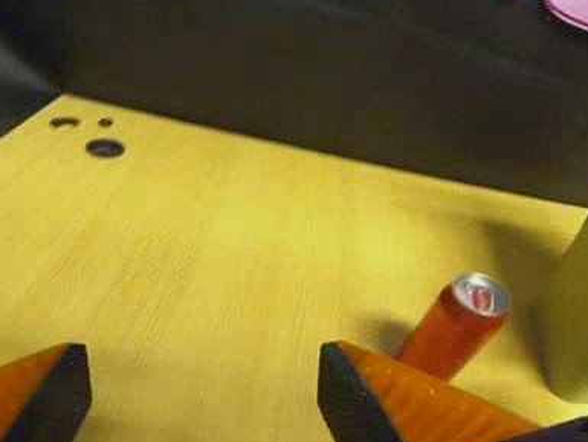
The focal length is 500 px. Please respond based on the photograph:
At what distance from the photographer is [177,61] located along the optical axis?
0.598 metres

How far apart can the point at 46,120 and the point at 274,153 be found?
34.3 cm

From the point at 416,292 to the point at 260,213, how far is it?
20.7cm

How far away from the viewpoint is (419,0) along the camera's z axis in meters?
0.508

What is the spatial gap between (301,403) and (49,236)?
299 millimetres

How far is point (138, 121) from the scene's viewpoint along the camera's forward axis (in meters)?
0.695

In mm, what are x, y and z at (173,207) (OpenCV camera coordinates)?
(-136, -16, 542)

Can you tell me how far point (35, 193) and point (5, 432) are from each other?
1.527ft

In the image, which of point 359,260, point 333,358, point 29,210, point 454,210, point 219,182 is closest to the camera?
point 333,358

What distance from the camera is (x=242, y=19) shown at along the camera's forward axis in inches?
21.41

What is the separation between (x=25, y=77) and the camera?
61.7cm

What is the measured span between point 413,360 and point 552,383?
0.168 metres

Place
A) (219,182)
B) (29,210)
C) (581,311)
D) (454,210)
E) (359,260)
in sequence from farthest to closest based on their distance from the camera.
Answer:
(454,210) → (219,182) → (359,260) → (29,210) → (581,311)

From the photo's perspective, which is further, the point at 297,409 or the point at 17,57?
the point at 17,57

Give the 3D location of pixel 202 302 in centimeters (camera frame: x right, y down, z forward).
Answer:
(-8.0, 8.5, 43.7)

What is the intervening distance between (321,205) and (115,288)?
29.3 cm

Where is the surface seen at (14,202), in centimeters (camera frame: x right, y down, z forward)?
(-30.2, -1.3, 47.2)

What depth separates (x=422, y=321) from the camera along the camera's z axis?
1.324 ft

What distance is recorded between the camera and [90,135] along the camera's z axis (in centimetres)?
62.7

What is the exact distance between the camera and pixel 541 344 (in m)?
0.475

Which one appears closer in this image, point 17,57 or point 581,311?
point 581,311

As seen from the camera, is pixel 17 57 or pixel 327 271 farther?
pixel 17 57

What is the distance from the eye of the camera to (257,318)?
1.431 feet
